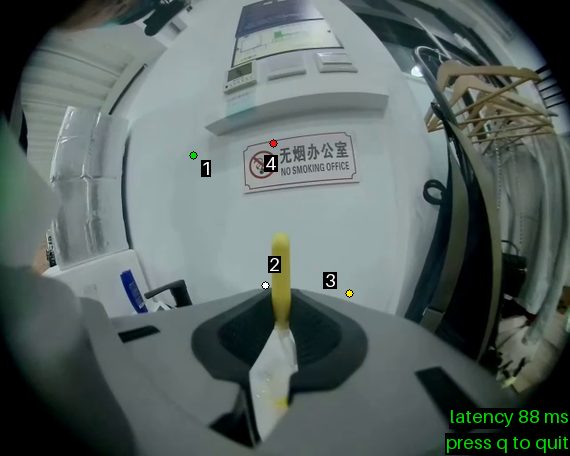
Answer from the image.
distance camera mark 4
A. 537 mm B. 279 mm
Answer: B
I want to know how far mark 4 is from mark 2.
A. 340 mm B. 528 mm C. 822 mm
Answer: A
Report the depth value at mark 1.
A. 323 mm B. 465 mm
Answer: A
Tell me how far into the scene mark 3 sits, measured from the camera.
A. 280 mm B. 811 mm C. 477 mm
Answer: A
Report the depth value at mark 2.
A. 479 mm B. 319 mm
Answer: B
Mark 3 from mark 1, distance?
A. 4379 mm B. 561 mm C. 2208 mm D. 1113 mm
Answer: B
